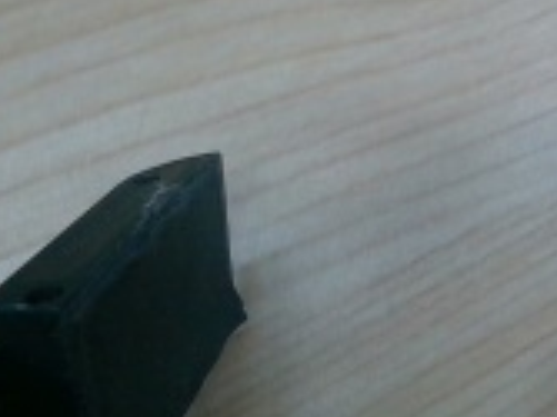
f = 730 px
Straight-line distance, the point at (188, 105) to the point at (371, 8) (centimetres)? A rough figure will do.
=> The distance is about 4 cm.
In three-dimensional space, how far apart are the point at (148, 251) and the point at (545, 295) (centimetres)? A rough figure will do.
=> Best guess: 6 cm.
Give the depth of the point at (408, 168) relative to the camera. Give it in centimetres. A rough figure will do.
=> Roughly 11 cm from the viewpoint.
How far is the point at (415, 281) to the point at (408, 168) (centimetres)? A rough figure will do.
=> Close to 2 cm.
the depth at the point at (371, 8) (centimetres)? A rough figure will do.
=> The depth is 13 cm.
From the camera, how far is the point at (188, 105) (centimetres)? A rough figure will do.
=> Its depth is about 12 cm.
